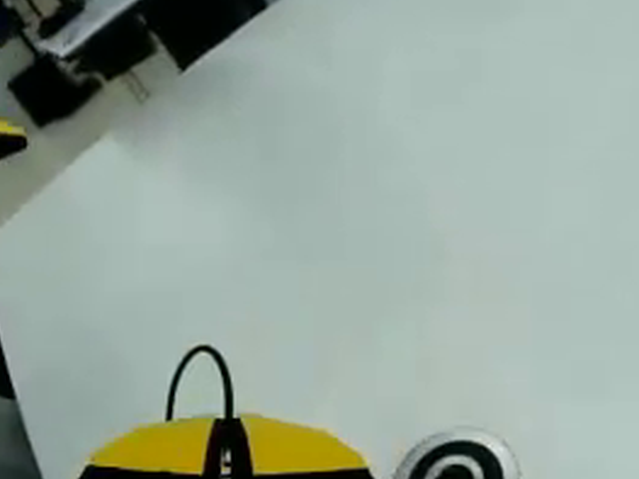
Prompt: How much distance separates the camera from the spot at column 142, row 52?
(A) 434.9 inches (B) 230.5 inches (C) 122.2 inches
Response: C

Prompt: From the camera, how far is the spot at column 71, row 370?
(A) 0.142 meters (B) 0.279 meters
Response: B

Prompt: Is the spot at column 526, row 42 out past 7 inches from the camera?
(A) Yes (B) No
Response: A

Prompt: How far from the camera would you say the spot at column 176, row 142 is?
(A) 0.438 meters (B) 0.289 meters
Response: A

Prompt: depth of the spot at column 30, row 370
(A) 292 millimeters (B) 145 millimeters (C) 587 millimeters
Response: A

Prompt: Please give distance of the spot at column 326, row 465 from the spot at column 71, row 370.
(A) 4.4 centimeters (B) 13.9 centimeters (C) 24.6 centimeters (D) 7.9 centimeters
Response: C

